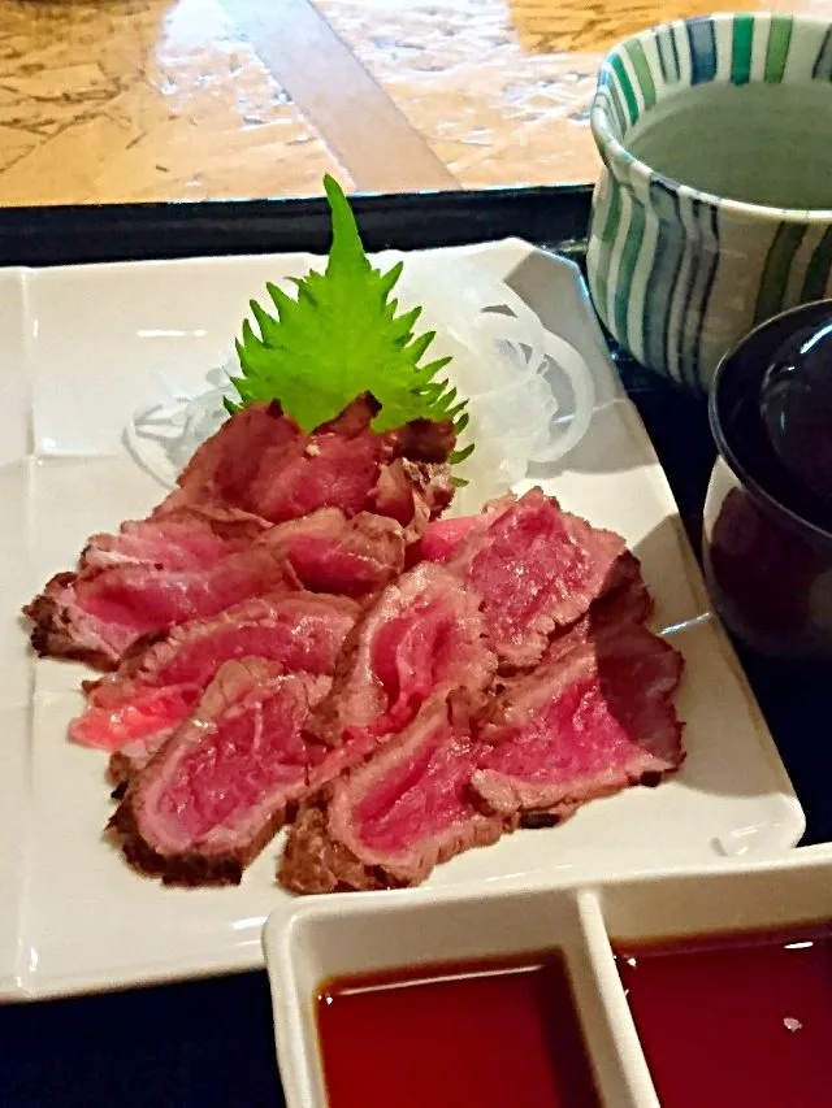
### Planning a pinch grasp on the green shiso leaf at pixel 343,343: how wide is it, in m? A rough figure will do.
0.07 m

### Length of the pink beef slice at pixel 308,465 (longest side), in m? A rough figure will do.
0.07 m

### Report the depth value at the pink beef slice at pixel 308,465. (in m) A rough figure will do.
0.45 m

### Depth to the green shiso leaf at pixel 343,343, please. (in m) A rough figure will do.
0.46 m

